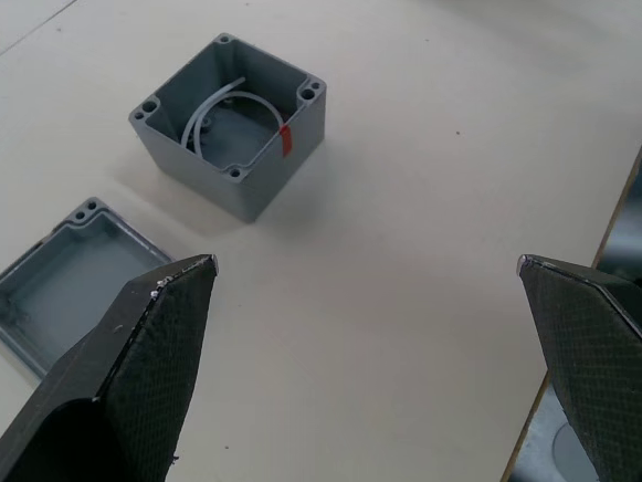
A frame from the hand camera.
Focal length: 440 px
Q1. How far into the scene is point [348, 232], counting from the camera?
A1. 24.0 cm.

Q2. Checking: how far is point [38, 14] from my camera right now?
A2. 32.8 cm.

Q3. How far back from the lens is point [191, 179]?
A3. 24.0 cm.

Q4. How far into the scene is point [109, 187], counting from the camera?
A4. 25.6 cm.

Q5. For this image, determine the depth of point [186, 91].
A5. 24.1 cm.

Q6. How far is point [191, 179] to point [237, 76]?
A6. 7.1 cm.

Q7. Could you tell me how far apart point [38, 14] and point [109, 187] really are?
A7. 18.2 cm.

Q8. Please determine how far apart point [188, 116] and point [348, 232] are.
A8. 11.4 cm.

